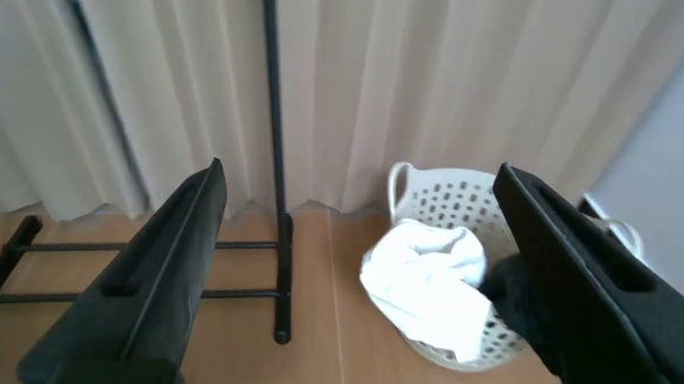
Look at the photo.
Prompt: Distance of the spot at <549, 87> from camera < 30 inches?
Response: nope

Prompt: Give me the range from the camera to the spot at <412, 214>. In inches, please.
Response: 36.5 inches

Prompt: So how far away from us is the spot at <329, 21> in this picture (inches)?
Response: 33.5 inches

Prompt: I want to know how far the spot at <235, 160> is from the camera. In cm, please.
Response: 105.0 centimetres

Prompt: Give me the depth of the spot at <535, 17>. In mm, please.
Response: 843 millimetres

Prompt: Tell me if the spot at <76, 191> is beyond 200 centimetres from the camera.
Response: nope

